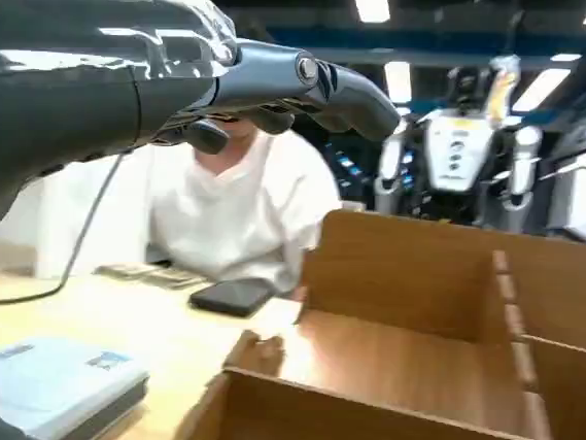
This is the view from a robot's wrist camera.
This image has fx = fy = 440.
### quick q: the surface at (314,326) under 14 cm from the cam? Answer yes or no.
No

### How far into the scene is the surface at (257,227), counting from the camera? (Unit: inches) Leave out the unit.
37.9

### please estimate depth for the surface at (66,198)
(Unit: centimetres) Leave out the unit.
55.8

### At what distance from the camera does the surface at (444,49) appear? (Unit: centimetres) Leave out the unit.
405.8

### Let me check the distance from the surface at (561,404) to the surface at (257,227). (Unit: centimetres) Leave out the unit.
82.0

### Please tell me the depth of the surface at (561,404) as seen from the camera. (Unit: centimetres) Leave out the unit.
16.3

